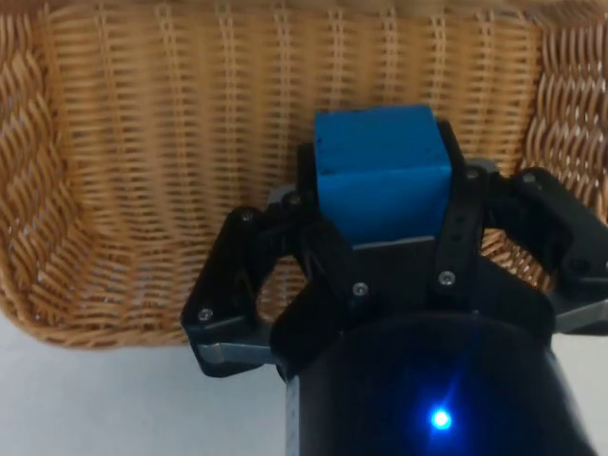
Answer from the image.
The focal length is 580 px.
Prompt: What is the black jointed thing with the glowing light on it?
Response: A robot gripper

Prompt: Calculate the distance from the spot at 461,16 to the blue cube at 380,171.
Response: 130 mm

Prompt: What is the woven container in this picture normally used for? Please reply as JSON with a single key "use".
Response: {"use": "holding, storing or carrying things"}

Prompt: Which object has the greater depth, the spot at 523,81 or the blue cube at 380,171?
Response: the spot at 523,81

Prompt: How far into the scene is the spot at 374,290, counting from the camera?
Response: 134 mm

Prompt: how far the spot at 447,259 from the spot at 69,236
Response: 231 mm

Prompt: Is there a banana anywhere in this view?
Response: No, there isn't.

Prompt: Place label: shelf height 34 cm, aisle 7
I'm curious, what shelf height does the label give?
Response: The label gives a shelf height of 34 cm.

